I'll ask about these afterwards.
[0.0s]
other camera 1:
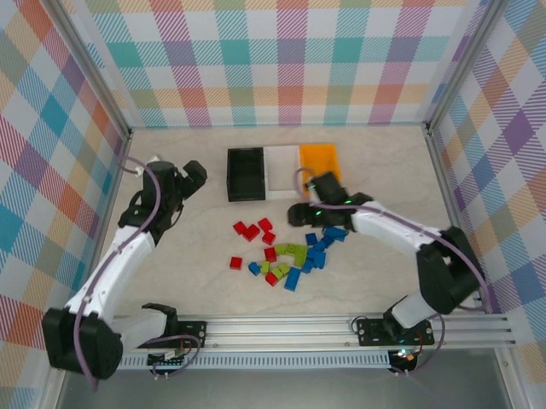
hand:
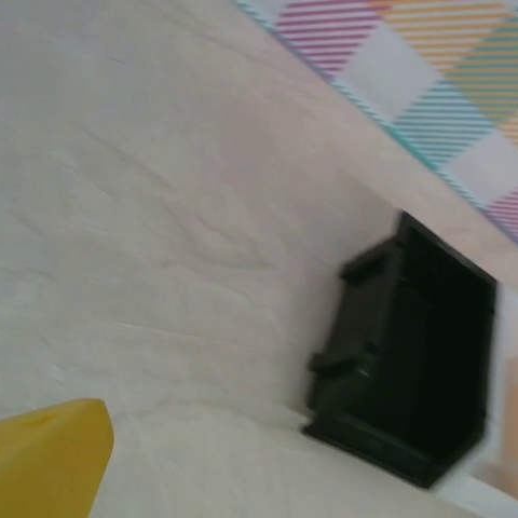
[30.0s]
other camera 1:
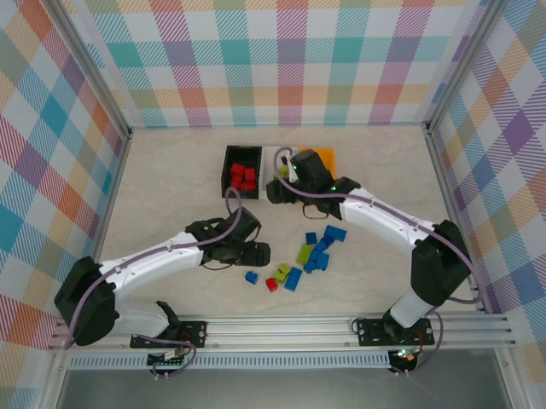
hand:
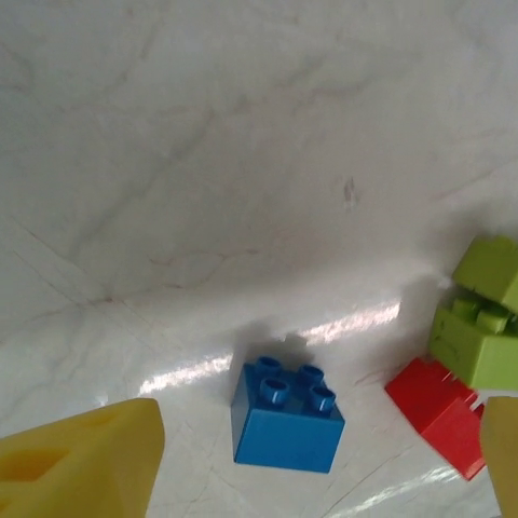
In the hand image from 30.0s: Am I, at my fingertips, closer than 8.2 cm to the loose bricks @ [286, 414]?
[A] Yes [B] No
A

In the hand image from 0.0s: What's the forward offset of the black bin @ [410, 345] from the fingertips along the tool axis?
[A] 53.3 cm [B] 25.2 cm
B

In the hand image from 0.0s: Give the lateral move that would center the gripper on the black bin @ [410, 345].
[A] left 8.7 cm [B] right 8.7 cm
B

